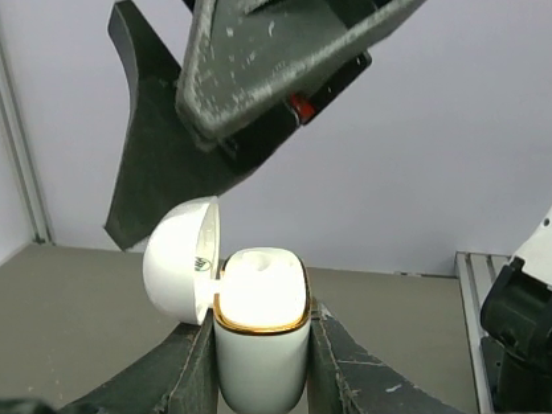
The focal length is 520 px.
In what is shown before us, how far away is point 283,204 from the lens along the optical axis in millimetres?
822

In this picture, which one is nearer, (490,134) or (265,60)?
(265,60)

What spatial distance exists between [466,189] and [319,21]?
26.11 inches

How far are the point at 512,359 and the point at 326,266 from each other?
40.7 centimetres

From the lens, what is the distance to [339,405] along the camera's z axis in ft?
0.26

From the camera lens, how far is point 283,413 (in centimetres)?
11.8

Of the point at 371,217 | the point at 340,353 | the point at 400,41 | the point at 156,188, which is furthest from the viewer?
the point at 371,217

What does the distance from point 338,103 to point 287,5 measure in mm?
611

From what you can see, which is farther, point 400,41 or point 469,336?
point 400,41

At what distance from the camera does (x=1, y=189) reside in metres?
0.86

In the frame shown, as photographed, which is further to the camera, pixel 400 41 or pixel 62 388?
pixel 400 41

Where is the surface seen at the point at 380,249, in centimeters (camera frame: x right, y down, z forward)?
(16.4, 6.8, 81.8)

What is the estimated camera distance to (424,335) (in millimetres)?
621

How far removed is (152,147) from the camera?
21.9 centimetres

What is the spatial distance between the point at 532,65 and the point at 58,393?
2.279ft

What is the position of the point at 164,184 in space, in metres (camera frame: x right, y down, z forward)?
(-0.046, -0.009, 0.215)

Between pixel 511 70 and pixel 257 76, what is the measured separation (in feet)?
2.12

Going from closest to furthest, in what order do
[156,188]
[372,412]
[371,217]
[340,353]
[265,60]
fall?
[372,412] < [340,353] < [265,60] < [156,188] < [371,217]

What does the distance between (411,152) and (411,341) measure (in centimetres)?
27.7

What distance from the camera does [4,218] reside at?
86.0 cm

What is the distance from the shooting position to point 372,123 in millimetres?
745

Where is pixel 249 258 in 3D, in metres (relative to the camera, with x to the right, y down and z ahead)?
(-0.007, 0.013, 0.131)

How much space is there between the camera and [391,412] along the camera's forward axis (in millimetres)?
73
